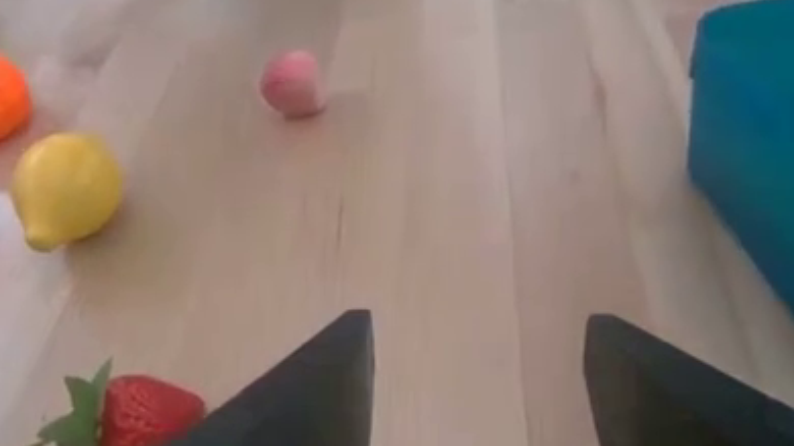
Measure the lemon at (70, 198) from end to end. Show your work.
Actual size ≈ 4.5 cm
Edge pixels: (50, 138), (83, 236)
Size in pixels = √((83 − 50)² + (236 − 138)²) = 103 px
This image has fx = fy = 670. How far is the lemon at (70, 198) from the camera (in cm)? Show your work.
Depth = focal length × actual size ÷ size in pixels = 670 × 4.5 ÷ 103 = 29.3 cm
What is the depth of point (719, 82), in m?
0.243
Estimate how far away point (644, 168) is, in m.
0.299
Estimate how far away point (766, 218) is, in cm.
24.0
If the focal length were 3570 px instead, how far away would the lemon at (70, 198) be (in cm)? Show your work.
Depth = focal length × actual size ÷ size in pixels = 3570 × 4.5 ÷ 103 = 156.0 cm
